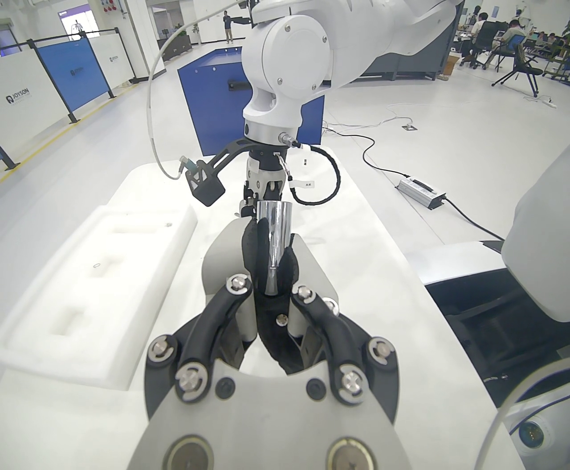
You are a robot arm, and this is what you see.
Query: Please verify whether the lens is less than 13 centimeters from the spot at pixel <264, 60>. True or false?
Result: false
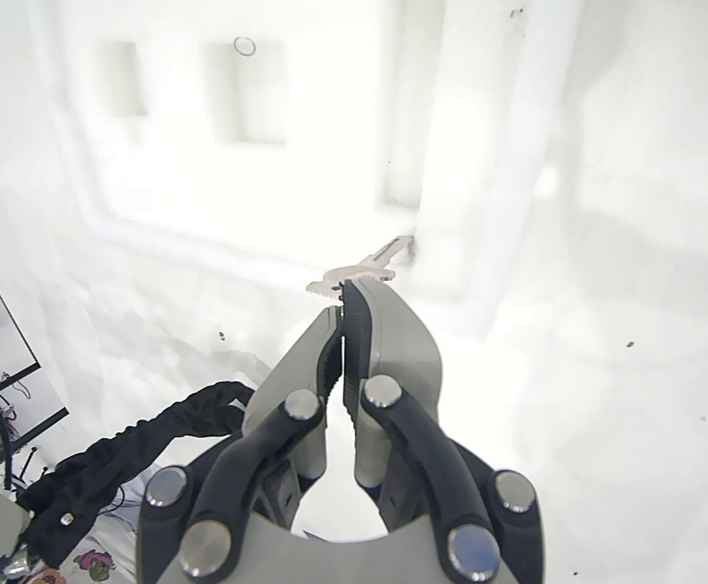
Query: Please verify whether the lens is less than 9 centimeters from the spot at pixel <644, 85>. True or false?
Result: false
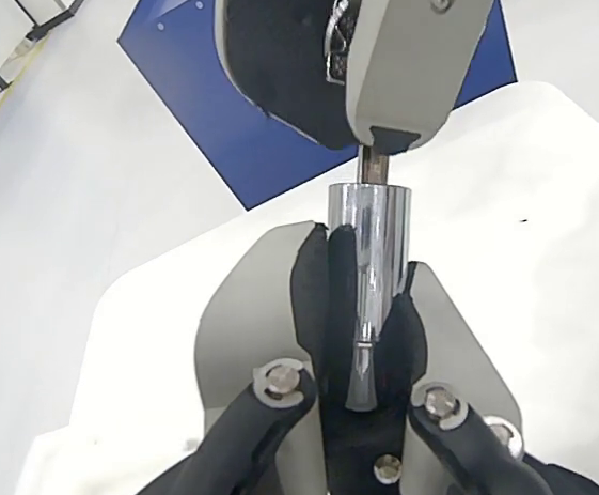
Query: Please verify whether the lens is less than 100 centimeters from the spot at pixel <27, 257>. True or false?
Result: false
